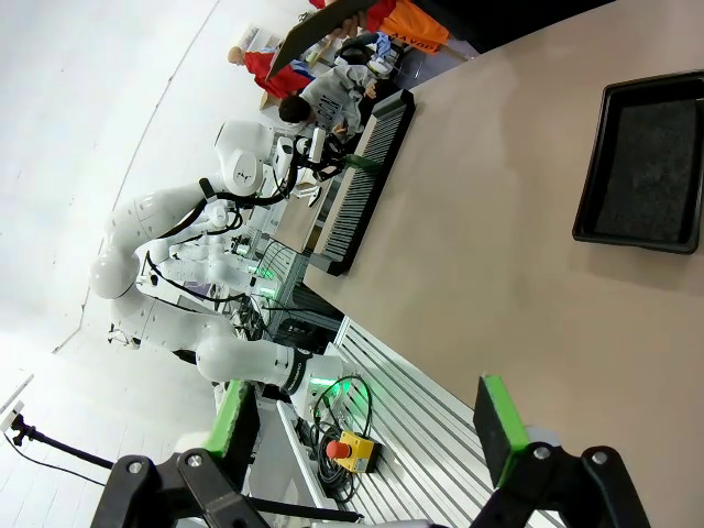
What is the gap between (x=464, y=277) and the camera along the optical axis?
20.81 inches

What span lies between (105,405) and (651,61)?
460.5 centimetres

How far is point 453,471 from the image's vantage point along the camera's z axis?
1.948 feet

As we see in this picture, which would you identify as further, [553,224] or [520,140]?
[520,140]

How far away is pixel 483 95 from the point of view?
63.6 centimetres

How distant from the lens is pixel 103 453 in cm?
273.0

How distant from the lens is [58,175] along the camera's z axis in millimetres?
4121

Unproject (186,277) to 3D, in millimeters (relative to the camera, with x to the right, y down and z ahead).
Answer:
(-850, 27, 1901)

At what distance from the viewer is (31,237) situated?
4.13m

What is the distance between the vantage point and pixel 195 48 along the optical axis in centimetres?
440.2

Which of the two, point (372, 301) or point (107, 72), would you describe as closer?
point (372, 301)

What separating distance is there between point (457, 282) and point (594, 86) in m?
0.33

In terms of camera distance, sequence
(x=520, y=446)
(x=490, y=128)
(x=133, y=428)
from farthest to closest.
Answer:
(x=133, y=428) > (x=490, y=128) > (x=520, y=446)

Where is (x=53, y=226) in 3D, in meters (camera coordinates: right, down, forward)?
(-4.063, -0.630, 4.259)

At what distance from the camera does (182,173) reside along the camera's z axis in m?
4.84

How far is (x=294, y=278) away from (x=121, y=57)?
4.38m

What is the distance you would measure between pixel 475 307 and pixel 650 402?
10.43 inches
